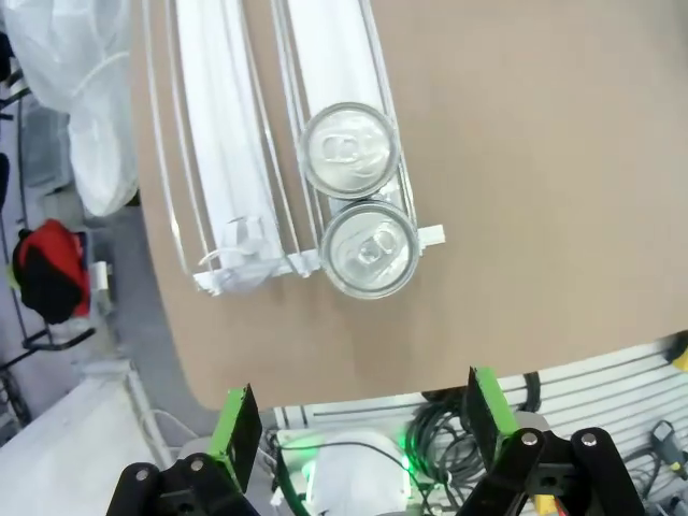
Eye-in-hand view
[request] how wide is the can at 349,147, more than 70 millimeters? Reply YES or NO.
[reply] NO
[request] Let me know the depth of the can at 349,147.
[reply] The depth is 203 millimeters.
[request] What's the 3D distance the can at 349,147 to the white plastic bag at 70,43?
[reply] About 803 millimeters.
